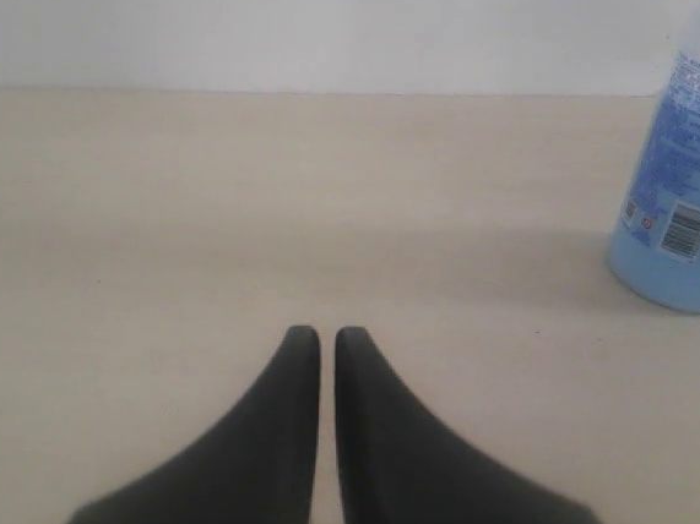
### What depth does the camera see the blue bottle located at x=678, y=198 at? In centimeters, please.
Roughly 36.3 centimeters from the viewpoint.

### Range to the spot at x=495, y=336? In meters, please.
Roughly 0.376 meters.

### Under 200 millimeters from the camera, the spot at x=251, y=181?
No

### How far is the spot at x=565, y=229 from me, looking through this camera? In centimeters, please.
It's roughly 47.1 centimeters from the lens.

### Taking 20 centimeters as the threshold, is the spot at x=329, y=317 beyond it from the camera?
Yes

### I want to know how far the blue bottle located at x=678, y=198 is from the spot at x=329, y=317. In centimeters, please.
I'd say 22.1 centimeters.

